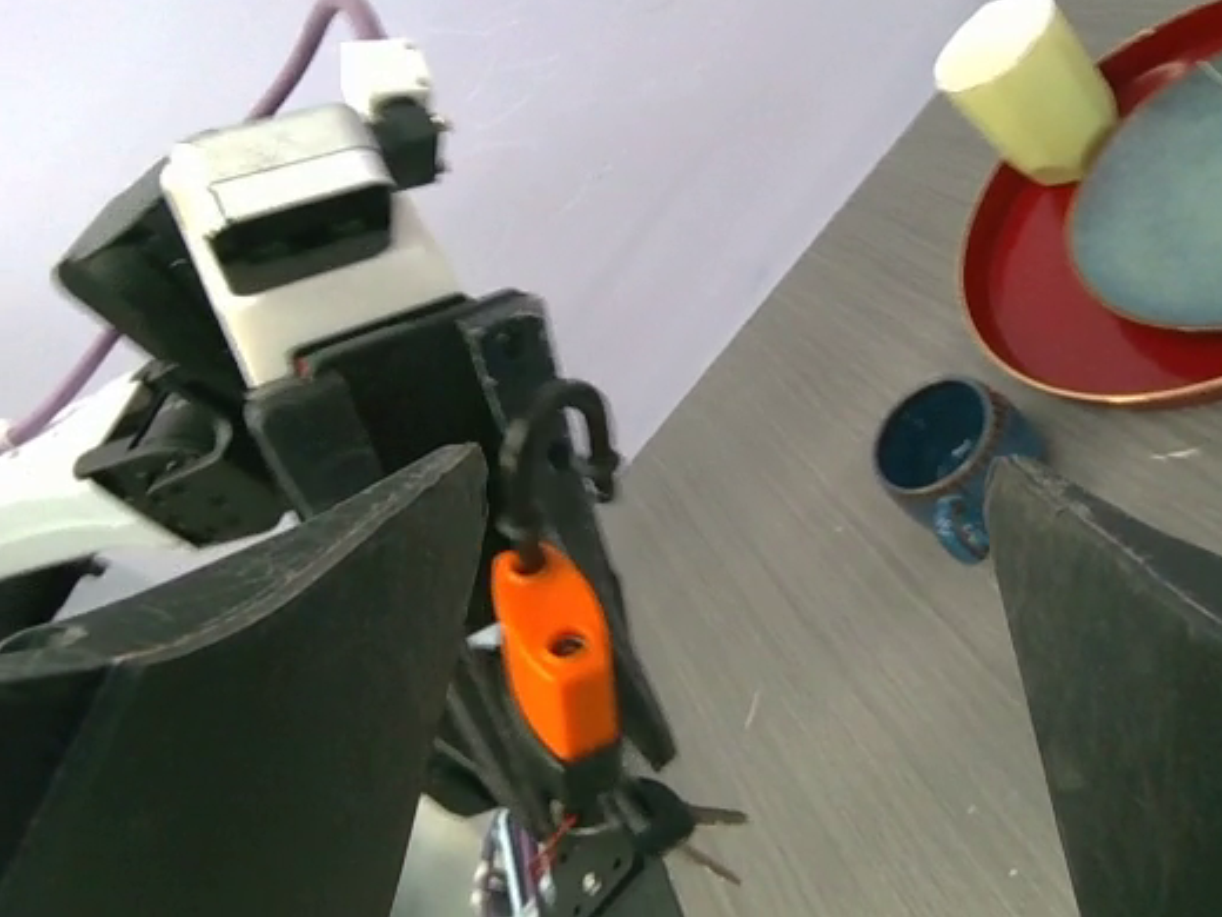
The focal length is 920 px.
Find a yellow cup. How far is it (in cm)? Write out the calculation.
Location: (1025, 78)
Edge pixels: (971, 17), (1095, 152)
Size in pixels = sqrt((1095 - 971)**2 + (152 - 17)**2) = 183 px
True size ~ 11.9 cm
Distance from the camera = focal length * true size / size in pixels = 920 * 11.9 / 183 = 59.8 cm
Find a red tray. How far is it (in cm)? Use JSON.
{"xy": [1025, 351], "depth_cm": 57.1}
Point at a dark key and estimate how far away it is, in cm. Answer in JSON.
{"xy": [673, 821], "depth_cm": 24.3}
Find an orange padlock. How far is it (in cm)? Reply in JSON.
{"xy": [551, 654], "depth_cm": 19.0}
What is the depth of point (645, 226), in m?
0.837
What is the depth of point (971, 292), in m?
0.610
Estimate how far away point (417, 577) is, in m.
0.117
